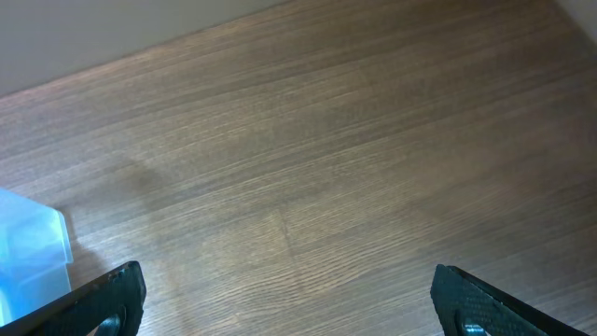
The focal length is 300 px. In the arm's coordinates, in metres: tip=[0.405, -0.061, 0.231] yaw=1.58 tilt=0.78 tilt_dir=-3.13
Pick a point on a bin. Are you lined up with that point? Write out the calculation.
Bin: at (33, 247)
Going straight down, the gripper lands at: (296, 277)
Gap right in the picture: about -0.244 m
Gap up in the picture: about 0.023 m
Picture right, in the arm's axes = (cos(yaw), sin(yaw)) = (cos(1.58), sin(1.58)) = (-0.009, 1.000)
Picture up, in the arm's axes = (-sin(yaw), cos(yaw)) = (-1.000, -0.009)
Move = gap right * picture right + gap up * picture up = -0.244 * (-0.009, 1.000) + 0.023 * (-1.000, -0.009) = (-0.021, -0.244) m
New position = tip + move = (0.405, -0.061) + (-0.021, -0.244) = (0.384, -0.305) m
Distance to move = sqrt((-0.021)^2 + (-0.244)^2) = 0.245 m
Lined up (within 0.02 m)? 0.245 >= 0.02, so no
